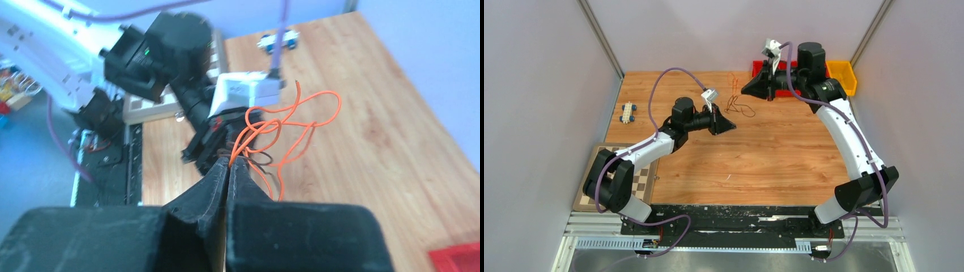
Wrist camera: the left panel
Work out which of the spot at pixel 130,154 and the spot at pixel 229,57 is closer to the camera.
the spot at pixel 130,154
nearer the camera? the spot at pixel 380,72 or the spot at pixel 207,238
the spot at pixel 207,238
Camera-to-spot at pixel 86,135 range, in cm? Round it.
64 cm
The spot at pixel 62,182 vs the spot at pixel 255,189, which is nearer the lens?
the spot at pixel 255,189
